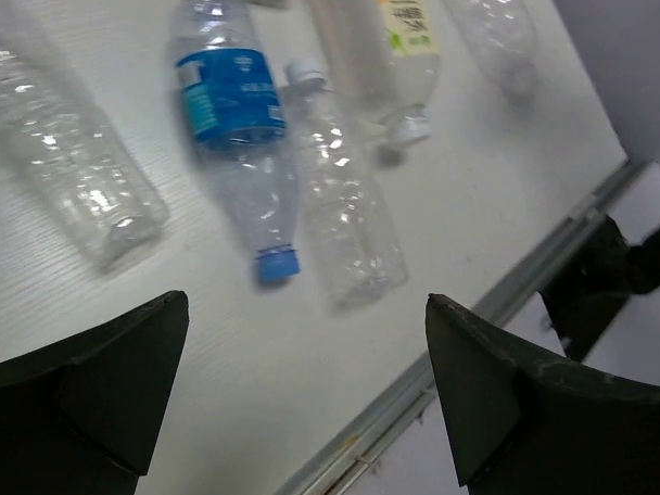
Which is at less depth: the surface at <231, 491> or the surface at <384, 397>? the surface at <231, 491>
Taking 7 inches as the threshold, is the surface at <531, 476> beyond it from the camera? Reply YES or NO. NO
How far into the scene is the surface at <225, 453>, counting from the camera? 12.6 inches
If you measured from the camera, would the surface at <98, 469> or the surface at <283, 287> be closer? the surface at <98, 469>
